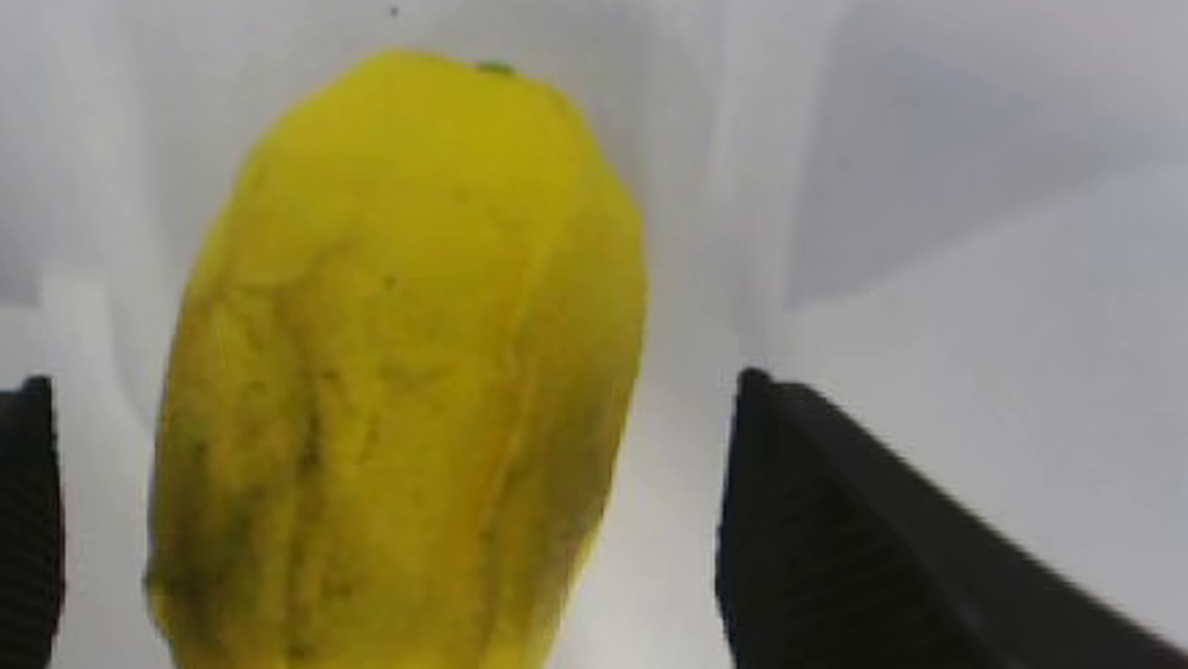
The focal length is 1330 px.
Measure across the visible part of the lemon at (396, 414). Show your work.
Physical size ≈ 4.2 cm
Edge pixels: (171, 361), (615, 467)
Size in the image = sqrt((615 - 171)^2 + (467 - 361)^2) = 456 px
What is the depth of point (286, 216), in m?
0.112
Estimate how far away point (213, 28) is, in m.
0.151
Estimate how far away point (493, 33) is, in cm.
14.7
